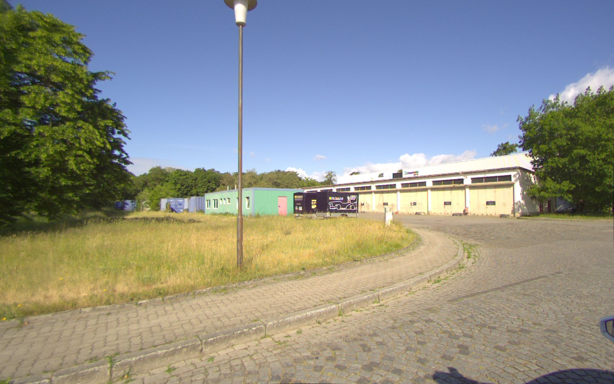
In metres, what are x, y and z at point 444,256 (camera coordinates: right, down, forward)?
(3.67, 1.63, 8.58)

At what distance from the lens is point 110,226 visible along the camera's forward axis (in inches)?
489

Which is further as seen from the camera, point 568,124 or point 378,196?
point 378,196

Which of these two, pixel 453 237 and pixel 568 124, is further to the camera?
pixel 568 124

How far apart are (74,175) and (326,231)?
1174 cm

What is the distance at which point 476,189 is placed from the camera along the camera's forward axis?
40.9 meters

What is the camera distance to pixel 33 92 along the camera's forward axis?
38.9 feet

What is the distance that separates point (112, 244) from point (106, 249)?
165cm

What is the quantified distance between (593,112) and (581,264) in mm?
35986

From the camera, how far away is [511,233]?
15.2 metres

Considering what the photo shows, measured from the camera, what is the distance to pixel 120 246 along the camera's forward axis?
8619mm

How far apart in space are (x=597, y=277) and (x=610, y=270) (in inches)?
48.9

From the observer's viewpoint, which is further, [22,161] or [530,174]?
[530,174]

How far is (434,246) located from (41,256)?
10.4m

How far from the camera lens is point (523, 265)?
777cm

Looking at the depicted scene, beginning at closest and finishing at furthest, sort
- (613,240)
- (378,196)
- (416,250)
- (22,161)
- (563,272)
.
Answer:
(563,272), (416,250), (613,240), (22,161), (378,196)

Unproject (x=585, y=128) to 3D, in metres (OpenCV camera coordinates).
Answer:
(26.29, -5.99, 30.01)

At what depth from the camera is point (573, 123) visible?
30966mm

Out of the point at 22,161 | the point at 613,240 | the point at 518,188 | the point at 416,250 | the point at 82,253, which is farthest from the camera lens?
the point at 518,188

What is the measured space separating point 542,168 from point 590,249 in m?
29.4

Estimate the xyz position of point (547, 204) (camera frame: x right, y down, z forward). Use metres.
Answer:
(30.82, 1.29, 40.81)

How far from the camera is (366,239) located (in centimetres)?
973

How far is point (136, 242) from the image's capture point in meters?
9.48
